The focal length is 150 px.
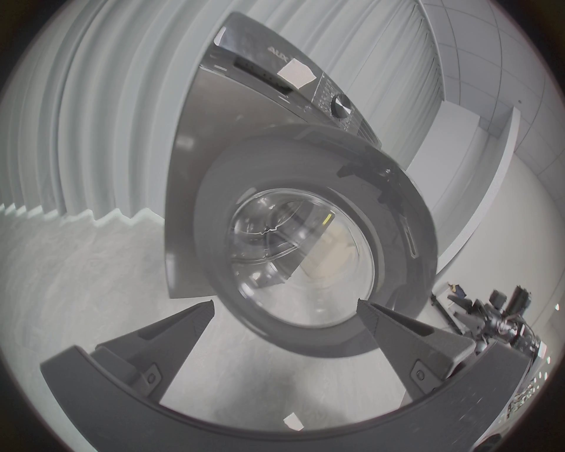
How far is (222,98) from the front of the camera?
7.90 inches

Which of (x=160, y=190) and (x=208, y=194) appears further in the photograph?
(x=160, y=190)

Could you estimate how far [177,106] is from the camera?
46.1 centimetres

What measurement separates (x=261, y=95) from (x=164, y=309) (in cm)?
72.7

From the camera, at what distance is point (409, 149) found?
62.21 inches

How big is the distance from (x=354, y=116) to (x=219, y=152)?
35.9 cm

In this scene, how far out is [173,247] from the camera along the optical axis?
349 millimetres

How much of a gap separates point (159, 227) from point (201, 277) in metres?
0.511

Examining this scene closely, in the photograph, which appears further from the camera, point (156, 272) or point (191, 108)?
point (156, 272)

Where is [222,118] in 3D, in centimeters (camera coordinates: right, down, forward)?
(-10.5, -18.9, 22.4)

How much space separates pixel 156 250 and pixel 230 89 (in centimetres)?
76.1

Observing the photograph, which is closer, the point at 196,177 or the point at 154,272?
the point at 196,177

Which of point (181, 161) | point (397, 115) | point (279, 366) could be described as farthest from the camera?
point (397, 115)

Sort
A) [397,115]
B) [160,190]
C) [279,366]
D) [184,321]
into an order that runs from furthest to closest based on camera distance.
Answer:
[397,115], [160,190], [279,366], [184,321]

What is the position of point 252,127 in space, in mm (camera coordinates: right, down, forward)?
(-55, -189, 260)

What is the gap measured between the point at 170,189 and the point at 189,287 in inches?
15.37

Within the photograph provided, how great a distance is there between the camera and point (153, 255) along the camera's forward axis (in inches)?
23.15

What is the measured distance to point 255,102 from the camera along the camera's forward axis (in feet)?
0.749

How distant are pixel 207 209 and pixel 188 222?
82mm

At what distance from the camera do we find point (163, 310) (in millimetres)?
441

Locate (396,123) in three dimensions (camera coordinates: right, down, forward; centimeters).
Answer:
(118.7, -106.2, 115.6)

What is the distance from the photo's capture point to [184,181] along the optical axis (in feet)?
0.873

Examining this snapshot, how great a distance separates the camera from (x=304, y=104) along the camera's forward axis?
260mm
